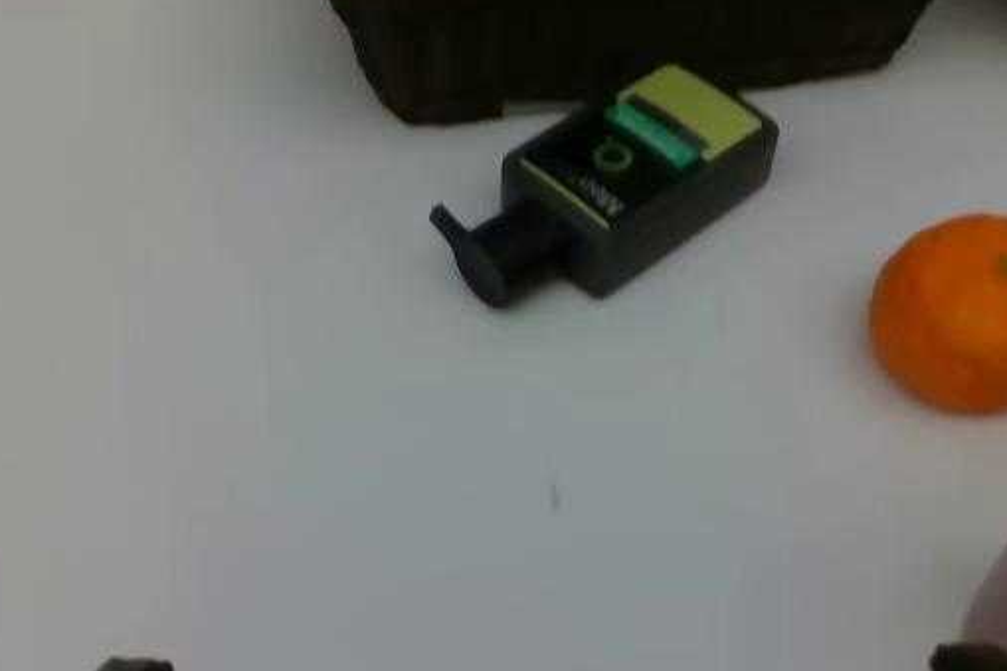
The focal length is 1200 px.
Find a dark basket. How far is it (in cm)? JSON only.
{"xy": [475, 14], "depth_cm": 47.1}
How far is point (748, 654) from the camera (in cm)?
37.8
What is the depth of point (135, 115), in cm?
53.6
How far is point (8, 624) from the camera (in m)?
0.386
